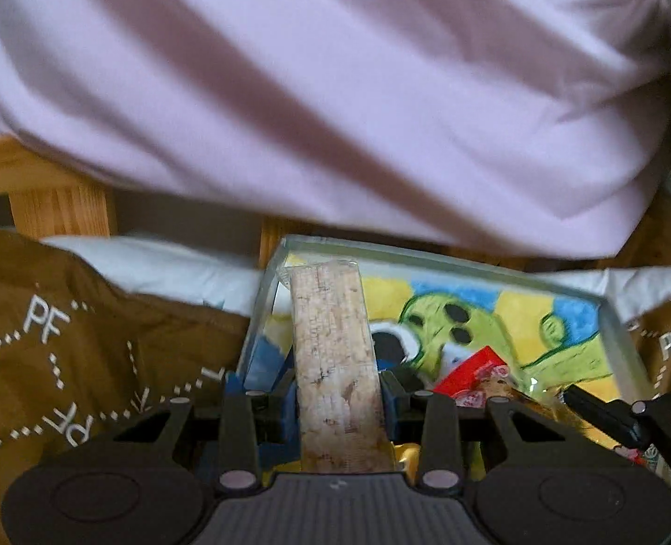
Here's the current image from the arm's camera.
### I'm wondering how far the surface at <630, 315> is from the surface at <448, 444>. Measure in inches.
14.6

### The surface at <257, 259>: less than 20 in from camera? Answer yes or no.
Yes.

### What's the range from the camera to the surface at <440, 140> in inches?
10.0

### Need the farther of the surface at <414, 45> and the surface at <558, 234> from the camera.
surface at <558, 234>

### If you measured straight from the surface at <361, 36> to the surface at <440, 140> with a ruler, what would you get in inches?
4.1

